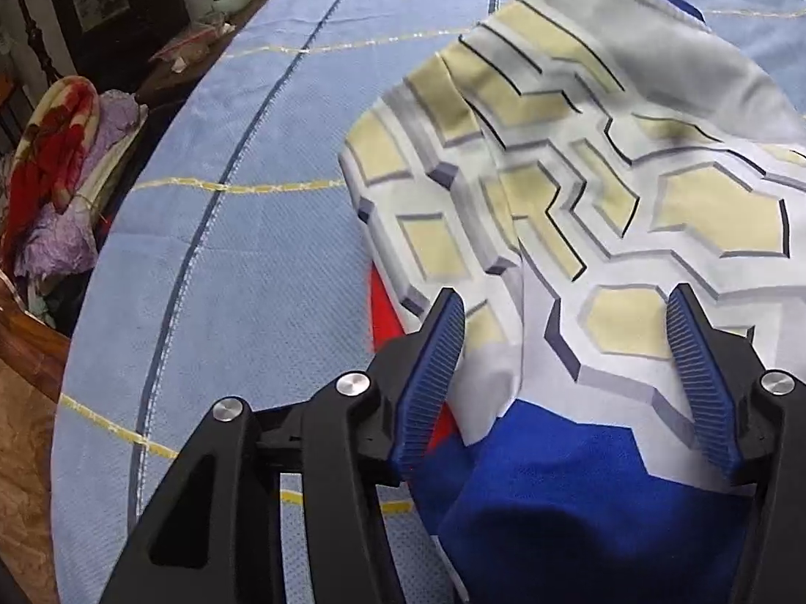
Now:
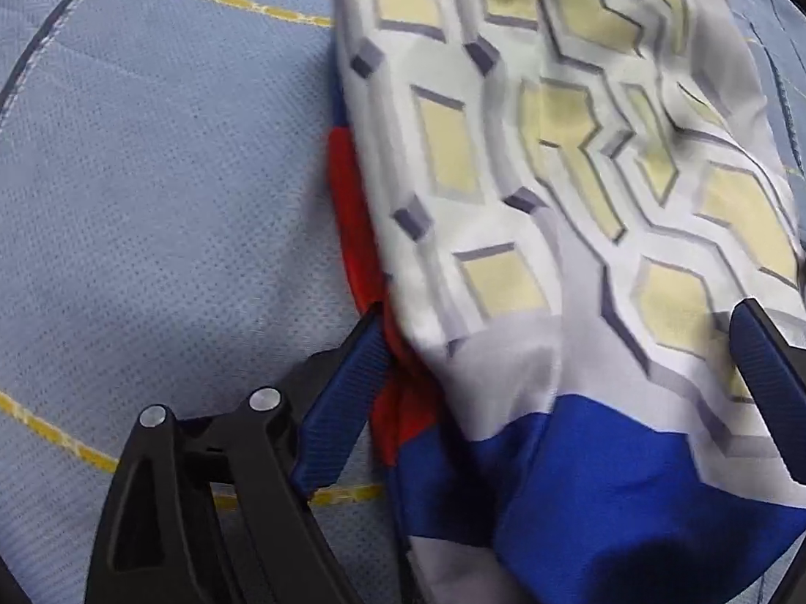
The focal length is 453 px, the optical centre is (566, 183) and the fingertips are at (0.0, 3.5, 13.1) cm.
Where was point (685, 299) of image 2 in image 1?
[638, 310]
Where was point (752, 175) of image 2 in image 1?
[712, 165]
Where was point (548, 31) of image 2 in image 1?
[492, 133]
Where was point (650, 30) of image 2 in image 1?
[571, 89]
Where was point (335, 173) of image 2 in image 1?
[373, 283]
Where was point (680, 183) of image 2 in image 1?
[640, 207]
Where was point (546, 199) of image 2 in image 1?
[517, 261]
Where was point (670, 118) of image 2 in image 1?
[621, 153]
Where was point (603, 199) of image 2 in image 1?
[566, 247]
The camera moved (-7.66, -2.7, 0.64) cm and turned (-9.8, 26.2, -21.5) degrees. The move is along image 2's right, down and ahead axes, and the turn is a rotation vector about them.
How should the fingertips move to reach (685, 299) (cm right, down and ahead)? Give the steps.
Match in image 1: (638, 310)
Lens distortion: small
Corrected for the turn = (638, 310) rotated by (9.8, -26.2, 21.5) degrees = (392, 212)
Shift in x = 392 − 685 = -293 px
Pixels from centre = 392 − 566 = -174 px
Depth = (focal length × move right − pixels from centre × move ahead) / shift = (453 × (-7.66) − (-174) × 0.64) / (-293) = (-3469.98 − (-111.36)) / (-293) = -3358.62 / (-293) = 11.5 cm
Right of the camera ≈ 3.2 cm
Down from the camera ≈ 3.1 cm
From the fingertips = (right, down, depth) − fingertips = (3.2, 3.1, 11.5) − (0.0, 3.5, 13.1) = (3.2, -0.4, -1.6) cm
Between the fingers? maybe
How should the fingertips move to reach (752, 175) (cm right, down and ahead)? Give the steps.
Match in image 1: (712, 165)
Lens distortion: small
Corrected for the turn = (712, 165) rotated by (9.8, -26.2, 21.5) degrees = (516, 104)
Shift in x = 516 − 752 = -236 px
Pixels from centre = 516 − 566 = -50 px
Depth = (focal length × move right − pixels from centre × move ahead) / shift = (453 × (-7.66) − (-50) × 0.64) / (-236) = (-3469.98 − (-32)) / (-236) = -3437.98 / (-236) = 14.6 cm
Right of the camera ≈ 6.4 cm
Down from the camera ≈ -0.3 cm
From the fingertips = (right, down, depth) − fingertips = (6.4, -0.3, 14.6) − (0.0, 3.5, 13.1) = (6.4, -3.8, 1.5) cm
Between the fingers? no
